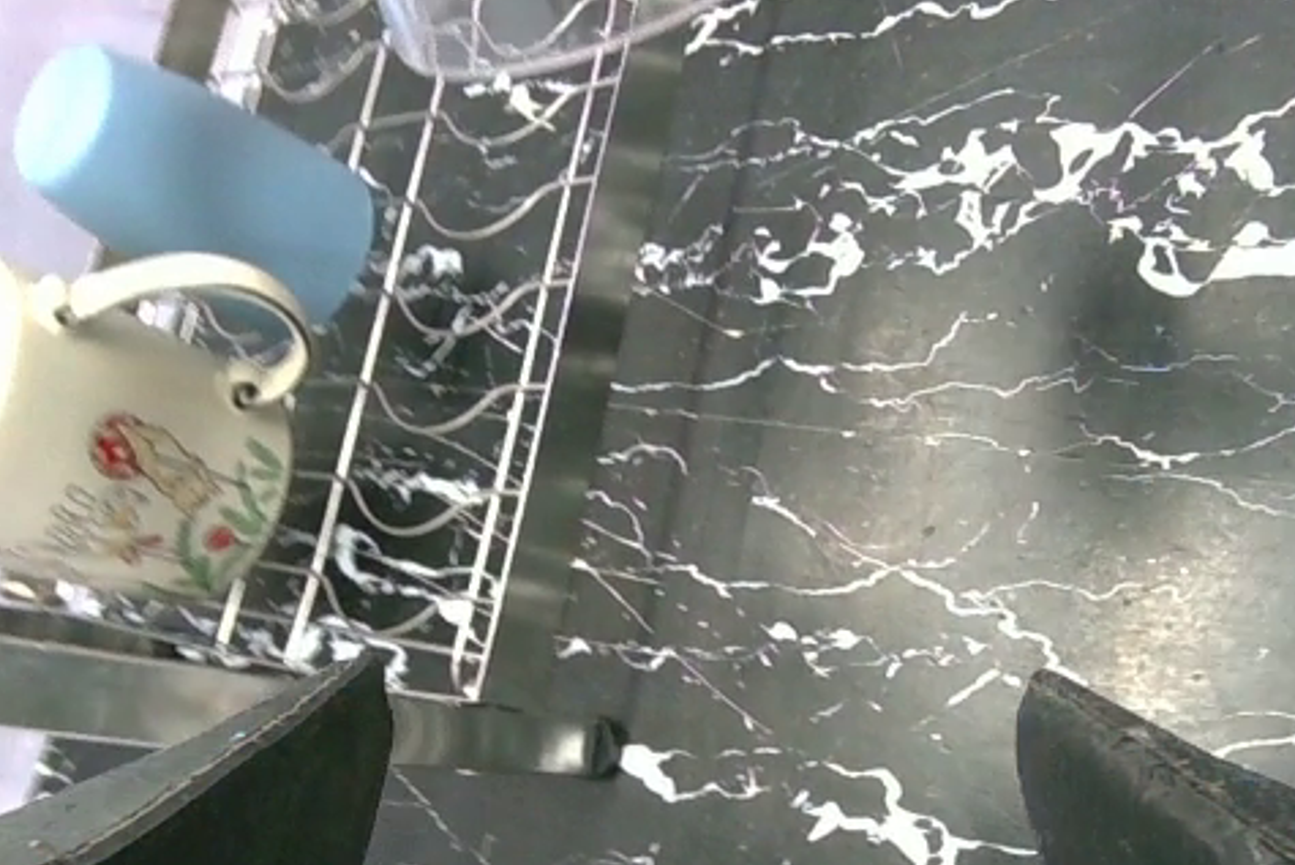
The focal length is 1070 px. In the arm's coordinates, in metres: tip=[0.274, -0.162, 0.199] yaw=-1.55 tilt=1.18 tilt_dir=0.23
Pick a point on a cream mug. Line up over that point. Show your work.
Cream mug: at (50, 435)
Where the gripper would land: (1005, 778)
Gap right in the picture ~ -0.264 m
Gap up in the picture ~ 0.107 m
Picture right, in the arm's axes = (cos(yaw), sin(yaw)) = (cos(-1.55), sin(-1.55)) = (0.021, -1.000)
Picture up, in the arm's axes = (-sin(yaw), cos(yaw)) = (1.000, 0.021)
Move = gap right * picture right + gap up * picture up = -0.264 * (0.021, -1.000) + 0.107 * (1.000, 0.021) = (0.101, 0.266) m
Target = tip + move = (0.274, -0.162) + (0.101, 0.266) = (0.375, 0.104) m
Length of the move = sqrt(0.101**2 + 0.266**2) = 0.285 m
Already lined up (within 0.02 m)? 0.285 >= 0.02, so no
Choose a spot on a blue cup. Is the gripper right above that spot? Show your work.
Blue cup: at (126, 145)
Where the gripper would land: (1005, 778)
Gap right in the picture ~ -0.241 m
Gap up in the picture ~ 0.203 m
Picture right, in the arm's axes = (cos(yaw), sin(yaw)) = (cos(-1.55), sin(-1.55)) = (0.021, -1.000)
Picture up, in the arm's axes = (-sin(yaw), cos(yaw)) = (1.000, 0.021)
Move = gap right * picture right + gap up * picture up = -0.241 * (0.021, -1.000) + 0.203 * (1.000, 0.021) = (0.198, 0.245) m
Target = tip + move = (0.274, -0.162) + (0.198, 0.245) = (0.472, 0.083) m
Length of the move = sqrt(0.198**2 + 0.245**2) = 0.315 m
Lined up (within 0.02 m)? 0.315 >= 0.02, so no
